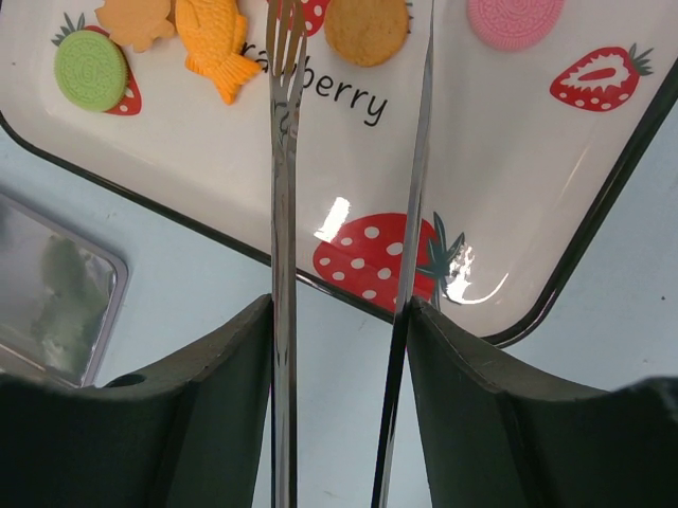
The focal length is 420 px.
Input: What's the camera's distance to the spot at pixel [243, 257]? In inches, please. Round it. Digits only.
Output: 10
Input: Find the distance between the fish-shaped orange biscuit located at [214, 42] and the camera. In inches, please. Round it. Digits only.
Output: 9
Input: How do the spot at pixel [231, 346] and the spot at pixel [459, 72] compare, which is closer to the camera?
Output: spot at pixel [231, 346]
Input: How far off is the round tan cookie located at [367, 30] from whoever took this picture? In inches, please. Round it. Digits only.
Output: 8
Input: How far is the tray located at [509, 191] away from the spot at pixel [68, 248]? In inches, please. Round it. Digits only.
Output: 11
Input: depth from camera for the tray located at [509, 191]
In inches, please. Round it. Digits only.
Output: 9
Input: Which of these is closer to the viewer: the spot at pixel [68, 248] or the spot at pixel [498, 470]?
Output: spot at pixel [498, 470]
